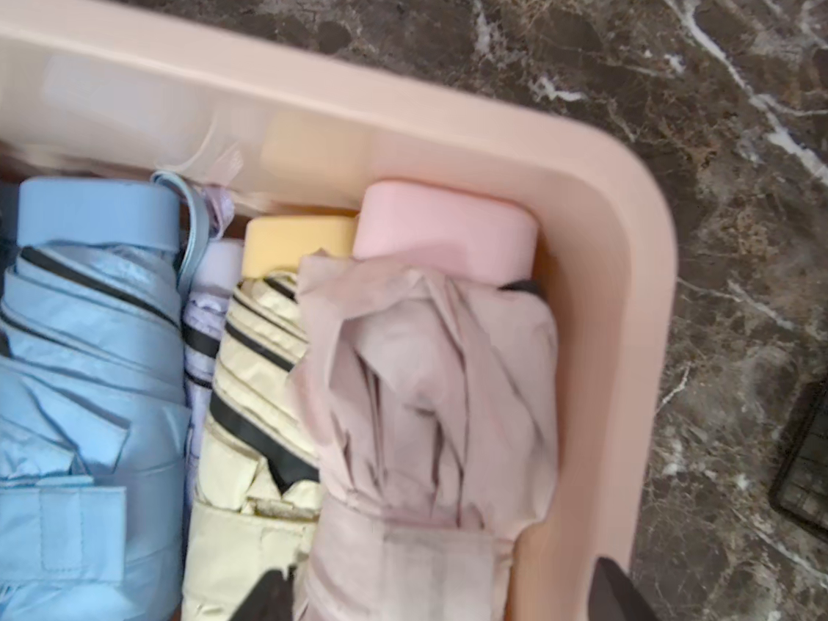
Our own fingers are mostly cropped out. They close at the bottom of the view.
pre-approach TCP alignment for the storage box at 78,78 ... 9.1 cm left / 8.3 cm up
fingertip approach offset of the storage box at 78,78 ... 7.4 cm
